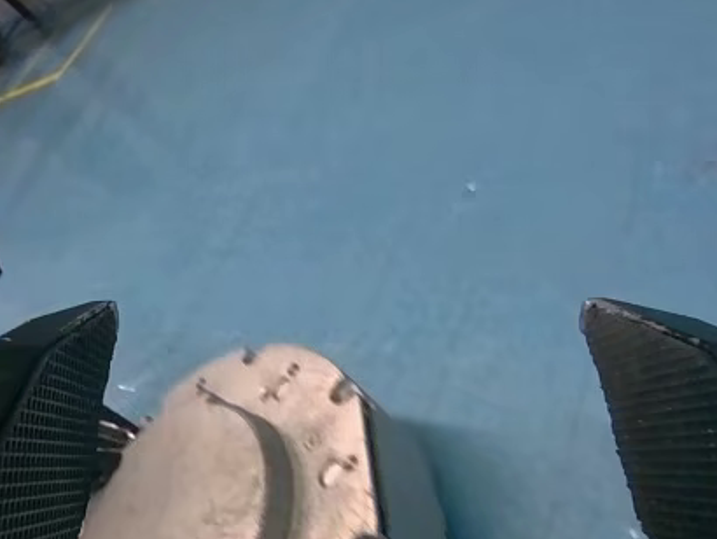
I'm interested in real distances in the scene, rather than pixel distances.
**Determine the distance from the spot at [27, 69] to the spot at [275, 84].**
Roughly 506 millimetres

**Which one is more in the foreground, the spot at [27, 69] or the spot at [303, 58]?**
The spot at [303, 58]

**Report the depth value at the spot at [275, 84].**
Roughly 360 millimetres

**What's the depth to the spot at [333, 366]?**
Roughly 159 millimetres

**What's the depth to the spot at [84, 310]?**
Roughly 91 millimetres

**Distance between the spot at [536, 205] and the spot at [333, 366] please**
Roughly 92 millimetres

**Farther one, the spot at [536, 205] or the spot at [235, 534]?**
The spot at [536, 205]

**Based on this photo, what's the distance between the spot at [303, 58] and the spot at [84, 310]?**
Roughly 290 millimetres

